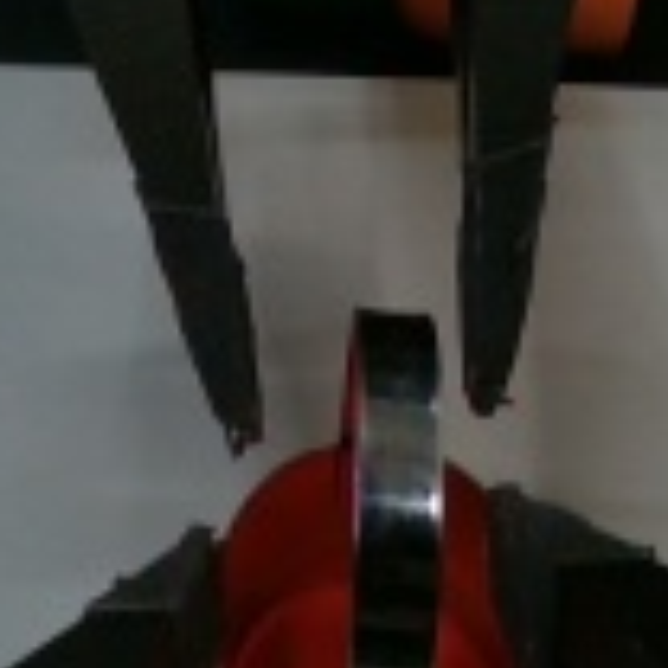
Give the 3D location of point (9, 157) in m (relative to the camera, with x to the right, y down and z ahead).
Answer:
(-0.089, -0.036, 0.278)

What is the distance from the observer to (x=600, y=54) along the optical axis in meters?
0.314

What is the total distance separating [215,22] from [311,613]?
199mm

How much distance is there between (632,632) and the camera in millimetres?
98

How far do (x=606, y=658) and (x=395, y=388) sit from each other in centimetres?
3.7

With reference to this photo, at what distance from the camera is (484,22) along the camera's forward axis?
16.4 centimetres

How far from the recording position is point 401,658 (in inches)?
4.89

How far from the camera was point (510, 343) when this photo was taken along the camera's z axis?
0.596ft

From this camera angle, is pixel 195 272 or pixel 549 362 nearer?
pixel 195 272

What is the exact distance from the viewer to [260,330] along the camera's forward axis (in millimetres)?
245

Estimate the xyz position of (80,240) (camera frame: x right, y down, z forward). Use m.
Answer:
(-0.065, -0.018, 0.260)

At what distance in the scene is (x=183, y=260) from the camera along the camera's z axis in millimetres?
175

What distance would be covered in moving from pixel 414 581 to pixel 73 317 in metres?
0.146

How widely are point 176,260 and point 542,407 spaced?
0.323 ft

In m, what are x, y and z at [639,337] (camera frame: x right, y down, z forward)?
(0.075, 0.001, 0.247)

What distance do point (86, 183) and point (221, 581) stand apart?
144mm

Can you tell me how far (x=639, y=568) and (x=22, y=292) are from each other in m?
0.179

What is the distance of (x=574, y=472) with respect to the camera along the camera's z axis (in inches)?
8.78

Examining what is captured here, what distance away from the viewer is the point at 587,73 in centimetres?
31.1
